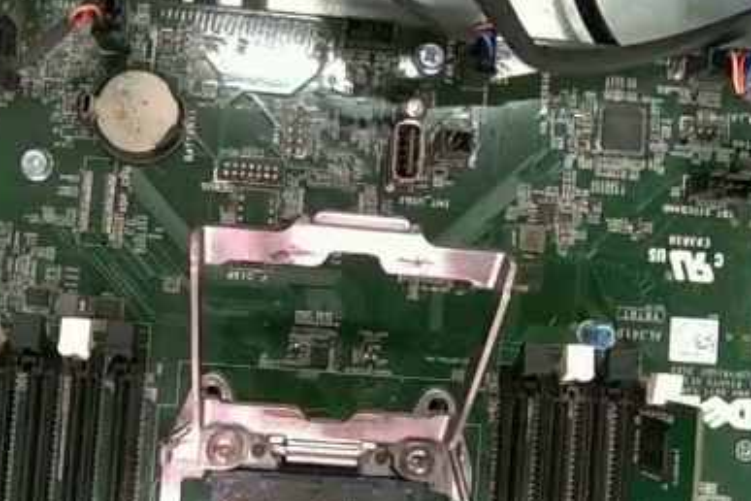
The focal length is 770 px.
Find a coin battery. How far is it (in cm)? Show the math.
Pixel: (132, 111)
Edges: (136, 70), (136, 160)
Span in pixels = 160 - 70 = 90 px
Real span: about 2.2 cm
Depth = focal length * real span / span in pixels = 770 * 2.2 / 90 = 18.8 cm
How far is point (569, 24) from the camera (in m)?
0.21
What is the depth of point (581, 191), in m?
0.20
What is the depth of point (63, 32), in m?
0.17
